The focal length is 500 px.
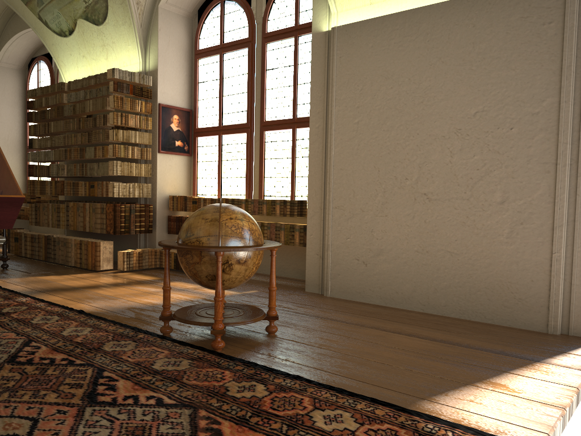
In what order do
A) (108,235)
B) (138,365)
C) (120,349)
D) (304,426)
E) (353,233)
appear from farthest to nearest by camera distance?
(108,235) > (353,233) > (120,349) > (138,365) > (304,426)

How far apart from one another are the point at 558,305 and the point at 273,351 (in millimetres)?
3290

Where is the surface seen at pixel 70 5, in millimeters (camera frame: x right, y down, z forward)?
(-4681, -4726, 10711)

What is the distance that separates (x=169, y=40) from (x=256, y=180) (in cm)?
348

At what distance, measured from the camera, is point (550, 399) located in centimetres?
377

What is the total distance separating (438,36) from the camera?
6.41 meters

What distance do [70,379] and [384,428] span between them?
2394 mm

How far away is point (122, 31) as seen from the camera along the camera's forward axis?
1030 centimetres

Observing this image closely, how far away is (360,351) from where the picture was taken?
16.0 ft

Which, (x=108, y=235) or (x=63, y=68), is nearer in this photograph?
(x=108, y=235)

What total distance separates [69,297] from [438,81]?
578 centimetres

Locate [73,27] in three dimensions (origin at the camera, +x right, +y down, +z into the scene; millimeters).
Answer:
(-4796, -4429, 11116)

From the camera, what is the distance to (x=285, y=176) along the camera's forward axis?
9.30 metres

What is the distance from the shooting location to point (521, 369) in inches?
174

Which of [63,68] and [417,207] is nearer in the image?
[417,207]

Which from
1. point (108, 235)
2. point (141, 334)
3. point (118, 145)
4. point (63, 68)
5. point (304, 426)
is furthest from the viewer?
point (63, 68)

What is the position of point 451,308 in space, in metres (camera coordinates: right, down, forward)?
(2.05, 1.02, 6.40)

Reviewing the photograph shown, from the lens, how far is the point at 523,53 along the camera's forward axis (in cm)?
579

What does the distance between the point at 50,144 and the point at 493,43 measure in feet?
30.3

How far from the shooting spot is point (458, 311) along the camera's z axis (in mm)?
6351

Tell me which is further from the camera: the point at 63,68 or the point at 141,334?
the point at 63,68

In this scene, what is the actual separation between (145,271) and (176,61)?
4392 millimetres

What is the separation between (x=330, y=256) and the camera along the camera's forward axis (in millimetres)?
7542
